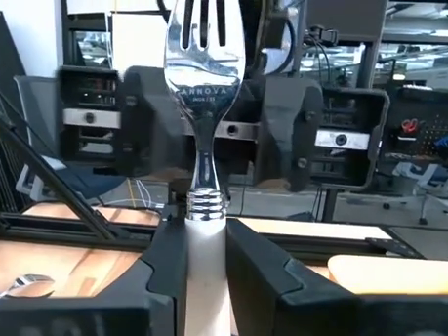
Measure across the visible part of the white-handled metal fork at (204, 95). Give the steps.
Real size: about 2.1 cm
Endpoints: (172, 95), (236, 95)
Size in the image = 236 - 172 = 64 px
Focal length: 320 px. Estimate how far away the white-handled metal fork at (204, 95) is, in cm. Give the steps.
Distance = focal length * real size / size in the image = 320 * 2.1 / 64 = 10.5 cm
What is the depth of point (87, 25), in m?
3.201
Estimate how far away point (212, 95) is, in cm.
10.0
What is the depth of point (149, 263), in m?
0.072
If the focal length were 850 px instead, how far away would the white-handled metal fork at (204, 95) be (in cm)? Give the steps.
Distance = focal length * real size / size in the image = 850 * 2.1 / 64 = 27.9 cm
